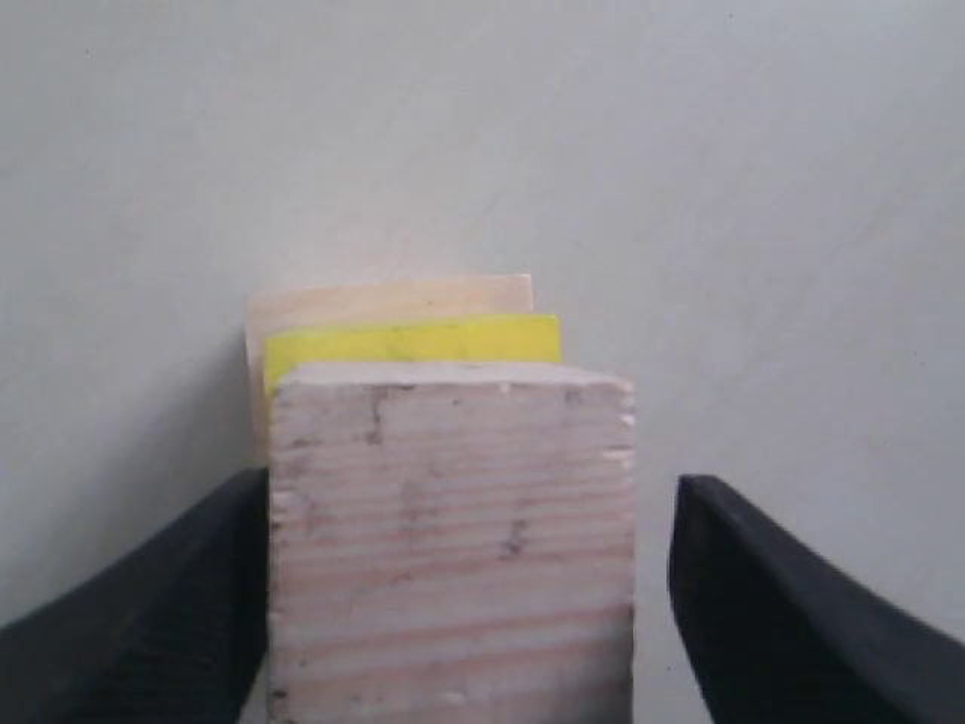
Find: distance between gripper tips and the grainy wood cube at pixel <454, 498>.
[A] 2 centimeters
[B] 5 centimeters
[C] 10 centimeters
A
